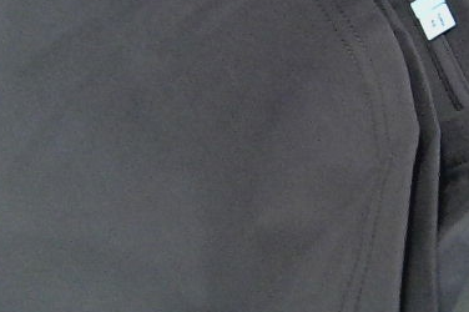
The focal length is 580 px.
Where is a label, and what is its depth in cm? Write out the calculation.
Location: (430, 8)
Opposite edges: (419, 20), (447, 6)
Span in the image = √((447 - 419)² + (20 - 6)²) = 31 px
Real span ≈ 1.2 cm
Depth = focal length · real span / span in the image = 580 · 1.2 / 31 = 22.5 cm
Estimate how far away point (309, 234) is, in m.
0.242
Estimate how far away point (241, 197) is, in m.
0.252
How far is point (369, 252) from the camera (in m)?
0.220
